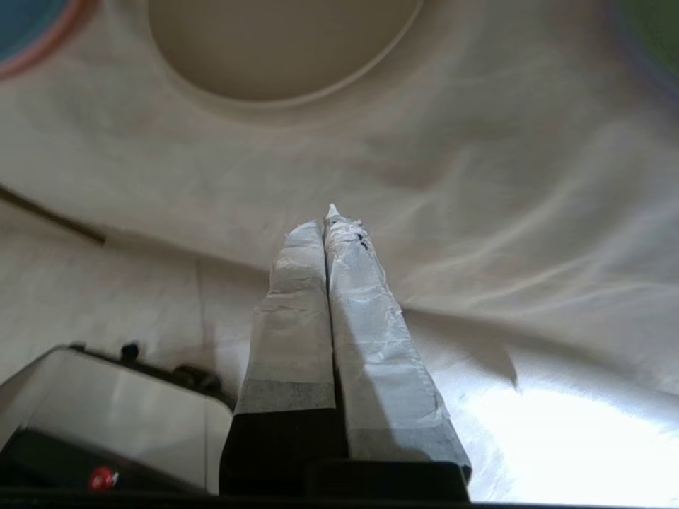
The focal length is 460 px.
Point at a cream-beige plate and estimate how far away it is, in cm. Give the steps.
Position in the image: (278, 49)
Opposite edges: (160, 54), (387, 54)
Size in pixels = 387 - 160 = 227 px
Physical size: about 15.5 cm
Distance = focal length * physical size / size in pixels = 460 * 15.5 / 227 = 31.4 cm
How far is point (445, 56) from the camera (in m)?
0.279
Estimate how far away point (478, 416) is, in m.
0.645
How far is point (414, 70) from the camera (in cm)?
28.3
